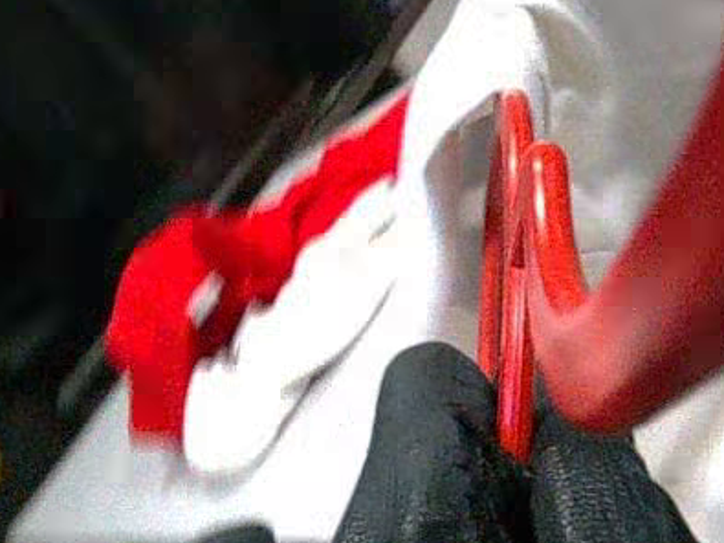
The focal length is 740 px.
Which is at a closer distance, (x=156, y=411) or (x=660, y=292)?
(x=660, y=292)

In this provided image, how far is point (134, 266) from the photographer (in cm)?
62.4

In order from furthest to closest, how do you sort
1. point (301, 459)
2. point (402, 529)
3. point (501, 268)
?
point (301, 459) > point (501, 268) > point (402, 529)

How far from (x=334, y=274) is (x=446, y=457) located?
1.673 ft

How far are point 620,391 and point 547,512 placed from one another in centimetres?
1.3

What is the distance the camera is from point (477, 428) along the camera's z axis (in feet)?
0.238

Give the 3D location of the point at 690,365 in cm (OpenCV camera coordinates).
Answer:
(3.0, 0.9, 6.5)

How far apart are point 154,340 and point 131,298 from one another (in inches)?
1.71

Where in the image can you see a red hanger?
(523, 259)

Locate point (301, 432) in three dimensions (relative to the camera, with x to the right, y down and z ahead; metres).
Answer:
(-0.040, 0.109, 0.502)

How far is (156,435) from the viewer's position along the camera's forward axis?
621 millimetres

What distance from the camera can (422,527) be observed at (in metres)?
0.060

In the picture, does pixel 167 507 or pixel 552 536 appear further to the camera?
pixel 167 507

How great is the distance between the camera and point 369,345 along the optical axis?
0.509 m

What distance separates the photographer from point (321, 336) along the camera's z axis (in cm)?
53.6

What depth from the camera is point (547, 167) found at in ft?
0.279

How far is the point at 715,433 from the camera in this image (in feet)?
0.750
